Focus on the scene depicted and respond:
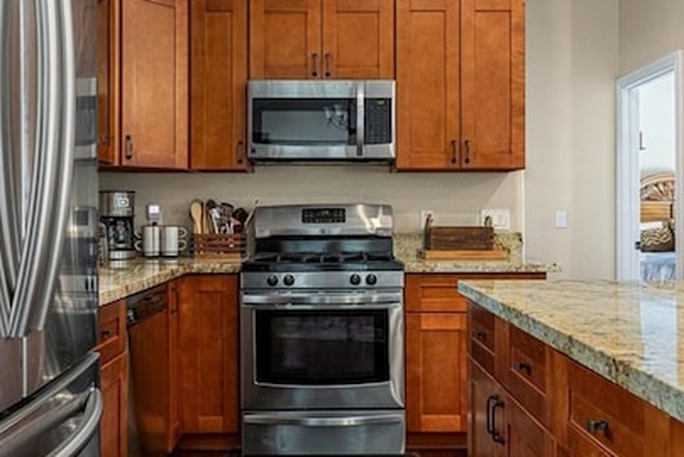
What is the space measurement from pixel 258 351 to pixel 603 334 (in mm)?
1966

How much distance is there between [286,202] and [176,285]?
89cm

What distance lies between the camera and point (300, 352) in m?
2.81

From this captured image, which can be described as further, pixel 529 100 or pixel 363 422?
pixel 529 100

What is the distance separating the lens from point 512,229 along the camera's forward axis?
339cm

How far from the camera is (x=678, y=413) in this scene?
754 mm

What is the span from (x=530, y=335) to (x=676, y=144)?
2.86 metres

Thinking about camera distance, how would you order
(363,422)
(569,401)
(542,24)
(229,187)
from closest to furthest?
(569,401)
(363,422)
(229,187)
(542,24)

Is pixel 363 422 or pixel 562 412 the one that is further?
pixel 363 422

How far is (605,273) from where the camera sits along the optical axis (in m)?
4.20

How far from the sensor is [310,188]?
3.39 meters

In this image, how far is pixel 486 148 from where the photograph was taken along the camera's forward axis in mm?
3146

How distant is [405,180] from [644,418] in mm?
2580

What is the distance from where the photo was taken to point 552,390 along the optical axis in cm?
124

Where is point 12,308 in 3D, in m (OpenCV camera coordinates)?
(-0.51, 0.12, 0.89)

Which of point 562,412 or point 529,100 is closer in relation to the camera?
point 562,412

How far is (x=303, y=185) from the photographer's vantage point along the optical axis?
3394 millimetres

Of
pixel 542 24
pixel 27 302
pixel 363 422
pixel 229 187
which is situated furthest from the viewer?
pixel 542 24

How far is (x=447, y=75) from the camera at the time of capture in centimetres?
312

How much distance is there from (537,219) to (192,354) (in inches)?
104

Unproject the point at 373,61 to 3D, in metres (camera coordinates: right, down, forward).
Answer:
(0.17, -0.92, 3.11)

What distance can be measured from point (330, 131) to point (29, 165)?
7.32 feet

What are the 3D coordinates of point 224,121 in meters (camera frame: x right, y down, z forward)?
(-0.65, -0.60, 3.12)
